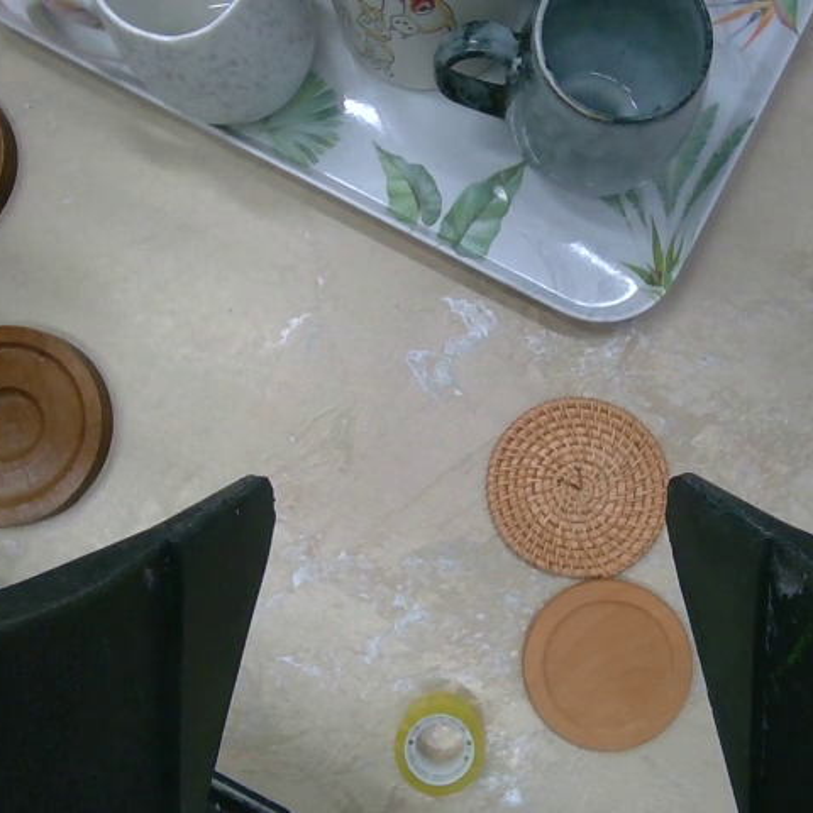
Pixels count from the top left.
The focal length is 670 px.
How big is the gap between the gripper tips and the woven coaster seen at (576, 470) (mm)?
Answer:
222 millimetres away.
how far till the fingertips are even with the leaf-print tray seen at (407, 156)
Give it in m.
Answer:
It's 0.267 metres.
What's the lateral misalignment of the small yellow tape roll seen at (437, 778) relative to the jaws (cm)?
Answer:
It's 1.7 centimetres to the left.
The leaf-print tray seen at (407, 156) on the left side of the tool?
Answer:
Yes
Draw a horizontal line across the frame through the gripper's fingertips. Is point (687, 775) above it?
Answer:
No.
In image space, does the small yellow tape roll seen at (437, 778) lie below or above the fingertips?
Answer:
In the picture, the small yellow tape roll seen at (437, 778) is below the fingertips.
